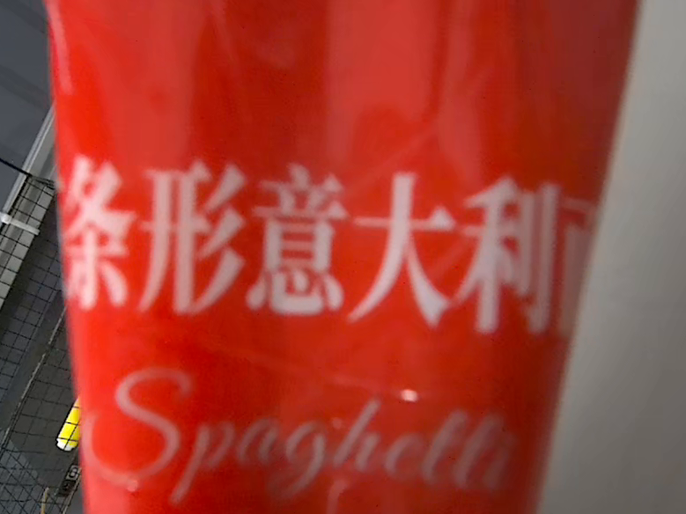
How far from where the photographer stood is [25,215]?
1.763 feet

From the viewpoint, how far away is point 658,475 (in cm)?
11.1

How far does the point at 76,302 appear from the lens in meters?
0.052

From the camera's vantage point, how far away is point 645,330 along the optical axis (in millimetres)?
124

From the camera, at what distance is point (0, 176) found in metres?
0.543
